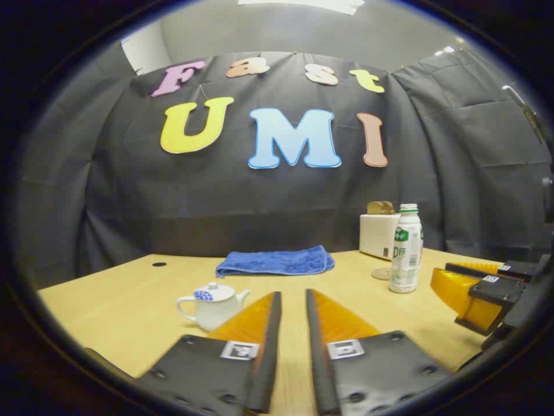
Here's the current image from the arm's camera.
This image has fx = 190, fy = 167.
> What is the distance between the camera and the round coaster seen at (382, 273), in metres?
The round coaster seen at (382, 273) sits 0.421 m from the camera.
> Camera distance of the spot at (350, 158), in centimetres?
The spot at (350, 158) has a depth from the camera of 74.5 cm.
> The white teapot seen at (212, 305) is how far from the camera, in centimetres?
Along the camera's viewing axis, the white teapot seen at (212, 305) is 22.5 cm out.
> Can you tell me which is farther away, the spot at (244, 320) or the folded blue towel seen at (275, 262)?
Of the spot at (244, 320) and the folded blue towel seen at (275, 262), the one farther from the camera is the folded blue towel seen at (275, 262).
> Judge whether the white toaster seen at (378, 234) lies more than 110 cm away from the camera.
no
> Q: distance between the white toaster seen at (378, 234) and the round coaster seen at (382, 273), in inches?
The straight-line distance between the white toaster seen at (378, 234) and the round coaster seen at (382, 273) is 7.6 in.
